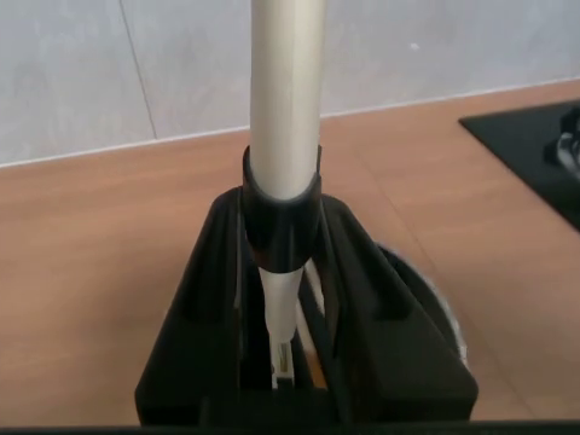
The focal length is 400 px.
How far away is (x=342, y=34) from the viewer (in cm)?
63.0

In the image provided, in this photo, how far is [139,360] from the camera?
1.226 ft

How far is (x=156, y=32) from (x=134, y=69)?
0.066m

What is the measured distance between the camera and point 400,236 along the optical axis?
52.3 centimetres

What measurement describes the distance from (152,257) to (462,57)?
2.086 feet

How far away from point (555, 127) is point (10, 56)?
865 mm

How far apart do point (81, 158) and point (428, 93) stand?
0.629 meters

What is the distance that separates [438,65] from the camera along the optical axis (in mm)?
727

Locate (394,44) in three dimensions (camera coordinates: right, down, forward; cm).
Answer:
(17.0, -28.8, 67.0)

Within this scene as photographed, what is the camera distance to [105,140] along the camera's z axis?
634 mm

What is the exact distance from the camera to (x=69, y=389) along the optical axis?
34.7 cm

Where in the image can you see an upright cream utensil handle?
(286, 98)

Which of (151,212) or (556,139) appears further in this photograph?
(556,139)

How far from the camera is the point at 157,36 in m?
0.549

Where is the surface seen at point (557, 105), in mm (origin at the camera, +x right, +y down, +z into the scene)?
(485, -204, 761)

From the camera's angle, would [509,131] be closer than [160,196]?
No

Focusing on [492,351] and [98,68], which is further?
[98,68]

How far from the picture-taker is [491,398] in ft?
1.255
